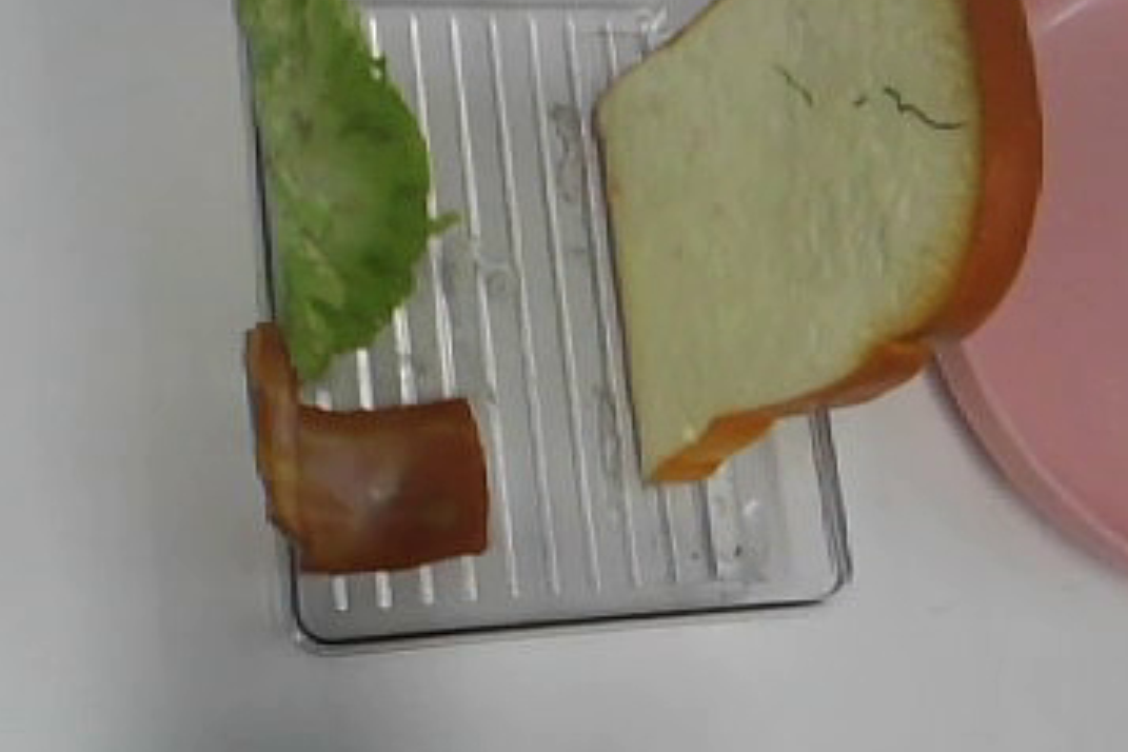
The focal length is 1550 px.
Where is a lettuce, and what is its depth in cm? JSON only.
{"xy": [345, 146], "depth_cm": 40.0}
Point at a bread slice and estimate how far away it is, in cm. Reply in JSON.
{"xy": [823, 156], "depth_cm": 33.8}
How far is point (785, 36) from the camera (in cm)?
34.9
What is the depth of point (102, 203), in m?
0.39
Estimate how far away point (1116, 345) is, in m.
0.45
